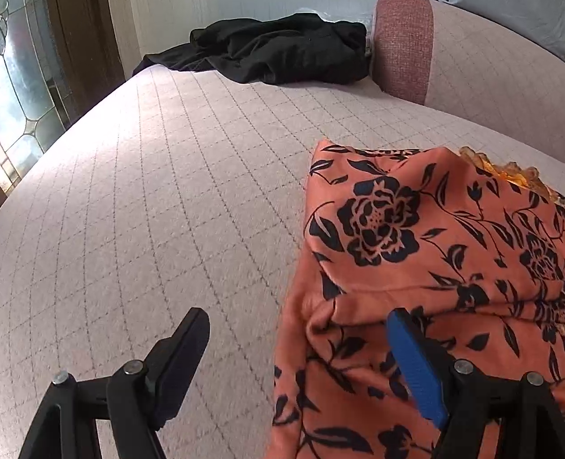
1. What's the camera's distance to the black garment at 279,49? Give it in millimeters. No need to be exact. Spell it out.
three hundred forty-one millimetres
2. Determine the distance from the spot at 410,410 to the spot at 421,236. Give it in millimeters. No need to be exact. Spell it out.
one hundred twenty-two millimetres
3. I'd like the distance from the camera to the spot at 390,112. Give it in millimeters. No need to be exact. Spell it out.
three hundred fifty-two millimetres
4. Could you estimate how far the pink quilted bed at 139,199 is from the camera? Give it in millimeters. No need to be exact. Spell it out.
two hundred thirty-five millimetres
